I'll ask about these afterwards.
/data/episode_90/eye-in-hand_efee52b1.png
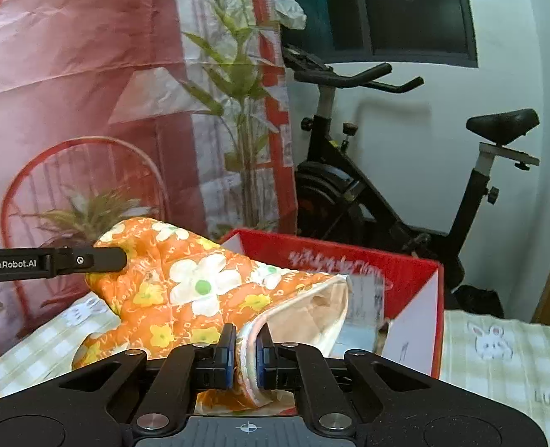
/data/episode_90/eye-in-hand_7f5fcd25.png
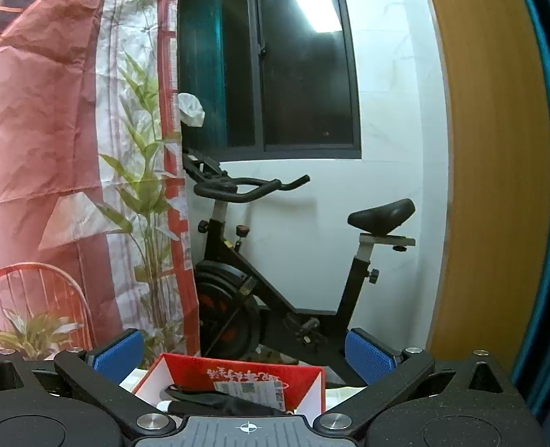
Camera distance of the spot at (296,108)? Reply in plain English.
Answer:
150.4 centimetres from the camera.
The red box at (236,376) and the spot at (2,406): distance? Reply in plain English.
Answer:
The distance is about 53.5 centimetres.
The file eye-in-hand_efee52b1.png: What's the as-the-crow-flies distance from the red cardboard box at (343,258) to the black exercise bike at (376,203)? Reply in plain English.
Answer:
Somewhere around 72.3 centimetres.
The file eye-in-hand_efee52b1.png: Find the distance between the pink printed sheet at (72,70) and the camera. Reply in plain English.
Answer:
Depth: 48.7 centimetres.
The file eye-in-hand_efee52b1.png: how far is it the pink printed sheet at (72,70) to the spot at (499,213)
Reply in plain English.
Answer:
Roughly 142.9 centimetres in a straight line.
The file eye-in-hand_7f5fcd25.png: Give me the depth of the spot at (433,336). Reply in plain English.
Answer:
Depth: 71.8 centimetres.
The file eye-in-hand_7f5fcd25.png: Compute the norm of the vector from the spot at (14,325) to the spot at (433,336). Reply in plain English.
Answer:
Looks like 104.9 centimetres.
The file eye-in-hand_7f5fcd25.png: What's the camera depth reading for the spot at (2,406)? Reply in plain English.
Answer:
3.9 centimetres or so.
